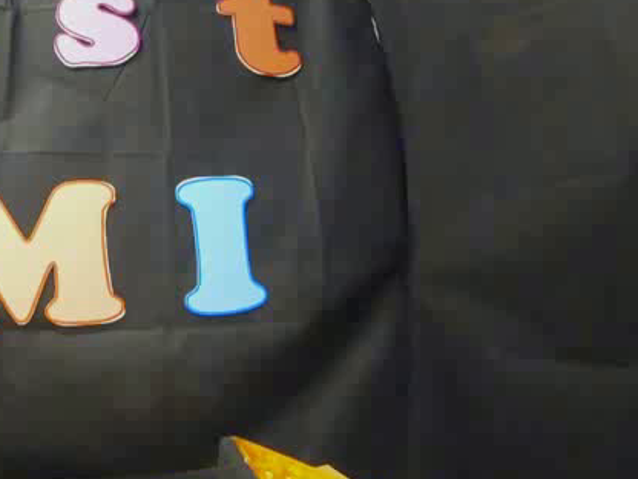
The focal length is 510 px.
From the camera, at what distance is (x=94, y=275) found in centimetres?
84.0

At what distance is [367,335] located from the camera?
3.742 feet

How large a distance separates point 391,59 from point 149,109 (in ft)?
2.382

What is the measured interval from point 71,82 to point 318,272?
0.691 meters

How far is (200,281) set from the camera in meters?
0.947

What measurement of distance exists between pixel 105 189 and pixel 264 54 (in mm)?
574

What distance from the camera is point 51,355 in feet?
2.514

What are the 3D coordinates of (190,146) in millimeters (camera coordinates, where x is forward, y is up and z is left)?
(1015, 221, 257)

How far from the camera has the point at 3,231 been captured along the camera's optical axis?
0.764m

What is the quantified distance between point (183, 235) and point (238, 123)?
32.4 centimetres

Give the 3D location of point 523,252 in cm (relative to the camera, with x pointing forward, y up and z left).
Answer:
(99.4, -2.3, -43.8)

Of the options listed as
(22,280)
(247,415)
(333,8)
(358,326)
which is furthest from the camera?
(333,8)

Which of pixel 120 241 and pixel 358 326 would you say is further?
pixel 358 326

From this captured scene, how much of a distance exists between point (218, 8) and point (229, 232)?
0.660m

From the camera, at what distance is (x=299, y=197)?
111.6 cm

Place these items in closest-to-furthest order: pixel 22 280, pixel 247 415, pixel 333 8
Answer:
pixel 22 280 < pixel 247 415 < pixel 333 8

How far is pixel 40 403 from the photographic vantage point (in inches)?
29.03

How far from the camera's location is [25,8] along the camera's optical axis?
2.958 ft

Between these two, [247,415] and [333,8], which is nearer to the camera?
[247,415]

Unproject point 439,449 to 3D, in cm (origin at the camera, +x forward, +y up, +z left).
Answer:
(105.6, -50.8, -32.4)

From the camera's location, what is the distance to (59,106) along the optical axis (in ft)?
2.914

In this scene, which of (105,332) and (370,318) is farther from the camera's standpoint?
(370,318)

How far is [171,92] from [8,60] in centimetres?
36.1
